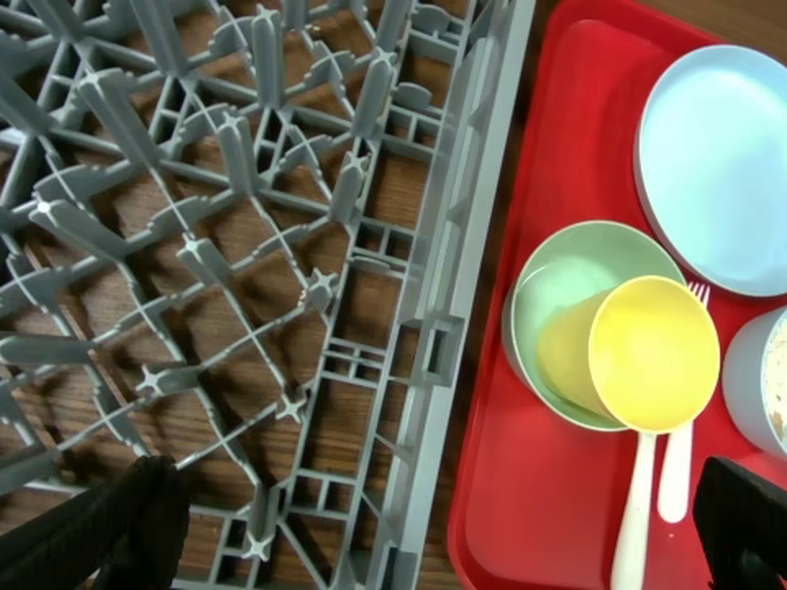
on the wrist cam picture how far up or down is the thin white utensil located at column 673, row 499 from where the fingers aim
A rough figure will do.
It's 8in down.
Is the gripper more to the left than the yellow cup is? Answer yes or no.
yes
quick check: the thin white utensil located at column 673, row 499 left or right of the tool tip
My answer: right.
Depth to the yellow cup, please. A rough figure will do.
Depth: 13in.
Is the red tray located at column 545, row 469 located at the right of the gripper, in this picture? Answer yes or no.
yes
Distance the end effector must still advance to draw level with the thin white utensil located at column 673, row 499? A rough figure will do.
About 7in, forward only.
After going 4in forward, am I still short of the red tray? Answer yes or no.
yes
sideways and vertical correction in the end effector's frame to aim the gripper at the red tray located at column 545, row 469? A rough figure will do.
You'd move 3in right and 7in down.
